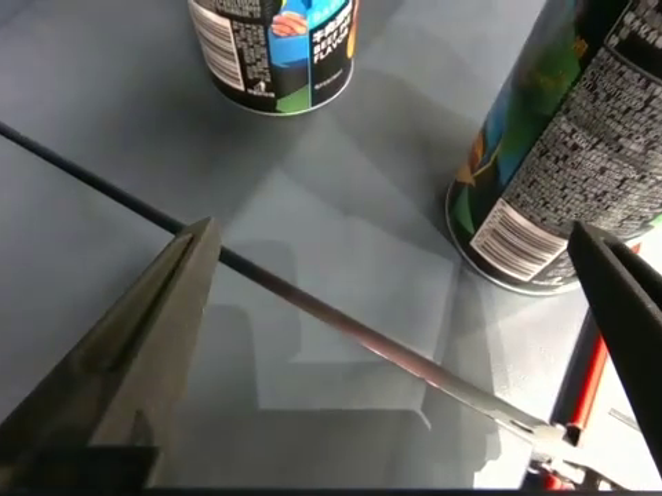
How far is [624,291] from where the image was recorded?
9.7 centimetres

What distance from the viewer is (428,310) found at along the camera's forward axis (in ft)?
0.539

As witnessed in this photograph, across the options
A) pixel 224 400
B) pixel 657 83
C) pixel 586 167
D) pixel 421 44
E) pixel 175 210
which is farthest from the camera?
pixel 421 44

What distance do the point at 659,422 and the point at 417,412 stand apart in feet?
0.251

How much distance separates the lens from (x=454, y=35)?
0.226 m

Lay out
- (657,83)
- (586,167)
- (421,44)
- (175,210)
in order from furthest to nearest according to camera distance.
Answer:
(421,44) > (175,210) > (586,167) > (657,83)

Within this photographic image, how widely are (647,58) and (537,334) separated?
0.343 feet

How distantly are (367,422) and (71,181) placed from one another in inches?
5.90

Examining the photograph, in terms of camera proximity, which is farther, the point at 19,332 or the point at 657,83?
the point at 19,332

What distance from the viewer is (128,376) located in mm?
77

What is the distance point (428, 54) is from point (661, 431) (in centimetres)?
18.9

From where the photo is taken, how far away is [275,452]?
0.146m

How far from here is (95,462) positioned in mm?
63

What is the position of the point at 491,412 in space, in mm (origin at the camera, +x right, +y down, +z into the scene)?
(54, 56, 148)

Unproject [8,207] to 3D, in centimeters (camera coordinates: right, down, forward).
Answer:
(-12.5, -1.6, 18.6)

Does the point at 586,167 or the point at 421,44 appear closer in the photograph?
the point at 586,167

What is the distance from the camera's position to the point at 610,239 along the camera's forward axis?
11.0cm

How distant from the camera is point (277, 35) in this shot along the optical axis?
168mm

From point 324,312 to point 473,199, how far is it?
0.216ft

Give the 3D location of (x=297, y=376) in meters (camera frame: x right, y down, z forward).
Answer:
(-0.011, 0.044, 0.156)

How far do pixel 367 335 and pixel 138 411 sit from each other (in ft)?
0.306

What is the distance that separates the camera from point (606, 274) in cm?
10.4
